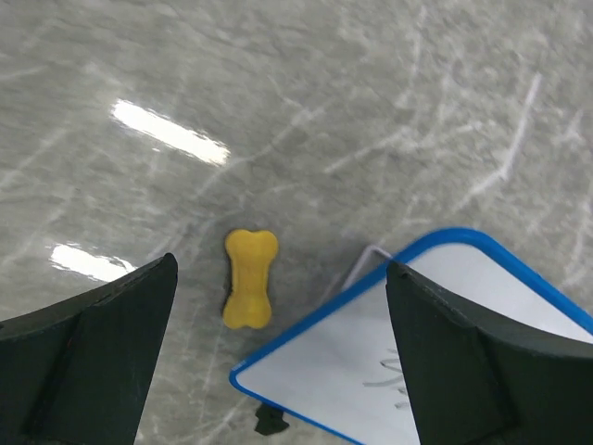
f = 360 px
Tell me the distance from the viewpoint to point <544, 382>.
roughly 5.5 cm

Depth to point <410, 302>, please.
roughly 11.6 cm

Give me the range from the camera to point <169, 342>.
roughly 27.4 cm

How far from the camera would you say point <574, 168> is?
roughly 35.6 cm

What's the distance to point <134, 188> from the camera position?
roughly 25.4 cm

